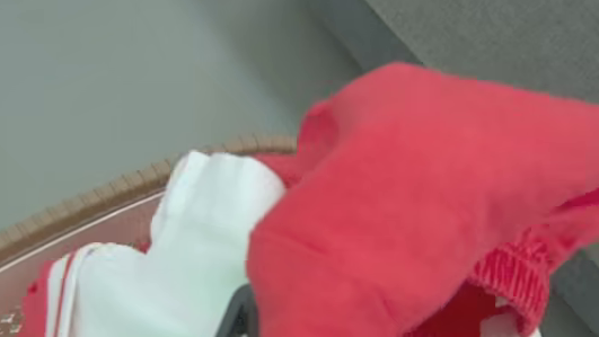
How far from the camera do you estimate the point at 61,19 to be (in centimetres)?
45.7

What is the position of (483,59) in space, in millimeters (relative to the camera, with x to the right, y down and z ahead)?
(102, -60, 327)

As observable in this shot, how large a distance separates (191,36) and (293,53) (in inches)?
3.57

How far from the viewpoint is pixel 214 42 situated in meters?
0.492

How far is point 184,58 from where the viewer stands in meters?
0.474

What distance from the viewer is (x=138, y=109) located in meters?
0.436

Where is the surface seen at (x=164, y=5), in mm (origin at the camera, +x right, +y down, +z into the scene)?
(-118, -141, 497)

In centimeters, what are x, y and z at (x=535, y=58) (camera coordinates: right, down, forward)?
(12.2, -5.6, 30.4)

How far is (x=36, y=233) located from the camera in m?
0.220

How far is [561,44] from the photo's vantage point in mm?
293

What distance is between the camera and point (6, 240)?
21.3 cm

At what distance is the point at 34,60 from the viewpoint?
1.413 ft

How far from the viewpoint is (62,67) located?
0.436 metres

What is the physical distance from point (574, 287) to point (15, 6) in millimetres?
467

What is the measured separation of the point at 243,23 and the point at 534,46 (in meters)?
0.278
